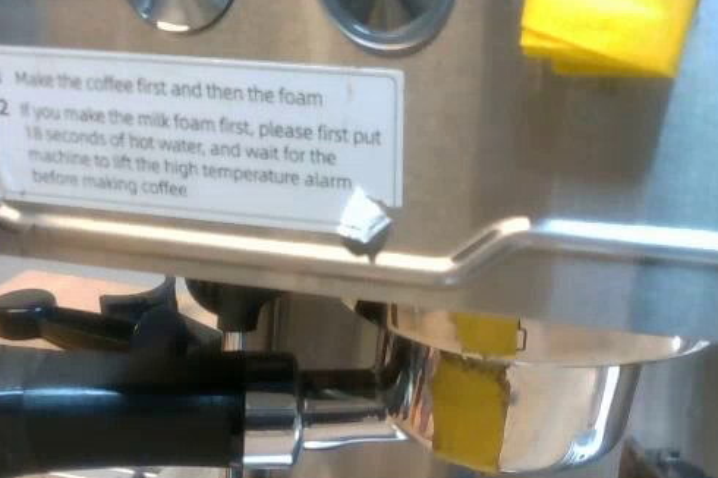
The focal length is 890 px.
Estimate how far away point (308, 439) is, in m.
0.213
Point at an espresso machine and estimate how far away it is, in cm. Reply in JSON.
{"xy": [512, 361], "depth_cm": 17.7}
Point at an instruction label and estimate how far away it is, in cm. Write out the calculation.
Location: (257, 144)
Opposite edges: (180, 215), (190, 57)
Size in the image = √((190 − 180)² + (215 − 57)²) = 158 px
True size ≈ 2.6 cm
Distance from the camera = focal length × true size ÷ size in the image = 890 × 2.6 ÷ 158 = 14.6 cm
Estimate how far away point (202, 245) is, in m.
0.152
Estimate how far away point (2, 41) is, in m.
0.146
